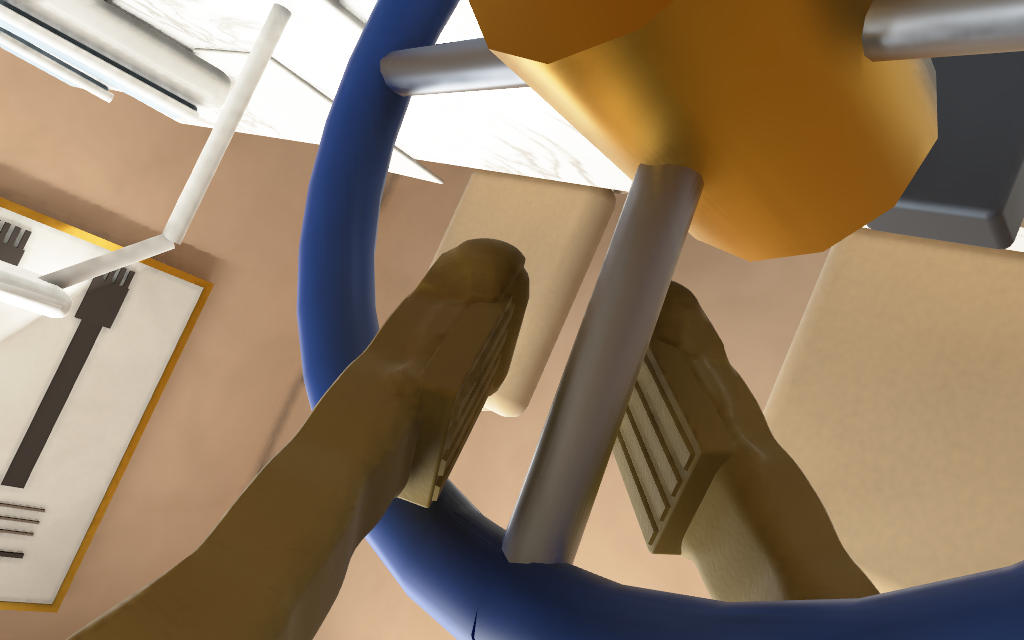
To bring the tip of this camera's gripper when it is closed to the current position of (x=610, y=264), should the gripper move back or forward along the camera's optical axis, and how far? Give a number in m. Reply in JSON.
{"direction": "back", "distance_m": 0.030}

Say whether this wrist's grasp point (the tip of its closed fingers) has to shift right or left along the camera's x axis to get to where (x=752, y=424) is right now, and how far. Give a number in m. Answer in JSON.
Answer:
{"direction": "right", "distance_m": 0.026}

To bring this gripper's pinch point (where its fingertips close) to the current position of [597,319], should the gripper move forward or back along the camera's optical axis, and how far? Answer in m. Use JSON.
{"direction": "back", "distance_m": 0.033}

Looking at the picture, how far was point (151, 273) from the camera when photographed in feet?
8.870

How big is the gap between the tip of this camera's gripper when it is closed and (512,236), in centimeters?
166.7

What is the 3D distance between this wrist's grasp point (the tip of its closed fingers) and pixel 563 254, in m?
1.544

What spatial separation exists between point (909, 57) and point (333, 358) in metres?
0.101

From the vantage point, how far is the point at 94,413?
105.81 inches

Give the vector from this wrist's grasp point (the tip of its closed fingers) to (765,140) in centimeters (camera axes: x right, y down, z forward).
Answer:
(2.5, -2.5, -3.7)

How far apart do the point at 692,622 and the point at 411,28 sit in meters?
0.138

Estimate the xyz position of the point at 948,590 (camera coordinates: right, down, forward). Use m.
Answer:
(0.040, 0.025, 0.068)

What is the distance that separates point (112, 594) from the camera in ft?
9.743

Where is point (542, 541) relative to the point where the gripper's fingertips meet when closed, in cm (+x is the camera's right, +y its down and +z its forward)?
(-0.4, 2.7, -3.8)

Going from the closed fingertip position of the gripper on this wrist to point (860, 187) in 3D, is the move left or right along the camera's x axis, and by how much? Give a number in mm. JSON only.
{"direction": "right", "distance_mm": 44}

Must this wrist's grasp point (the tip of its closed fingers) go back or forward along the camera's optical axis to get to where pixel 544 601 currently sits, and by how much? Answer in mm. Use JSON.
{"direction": "back", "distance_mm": 45}

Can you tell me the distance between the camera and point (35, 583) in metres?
2.692

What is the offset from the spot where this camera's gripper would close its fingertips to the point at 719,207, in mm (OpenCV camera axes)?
(23, -19, -21)

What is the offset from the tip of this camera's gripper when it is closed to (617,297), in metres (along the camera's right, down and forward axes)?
(0.006, -0.005, -0.033)

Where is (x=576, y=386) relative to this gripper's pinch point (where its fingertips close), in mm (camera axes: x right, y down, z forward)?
(0, 7, -34)

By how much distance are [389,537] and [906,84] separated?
0.324ft
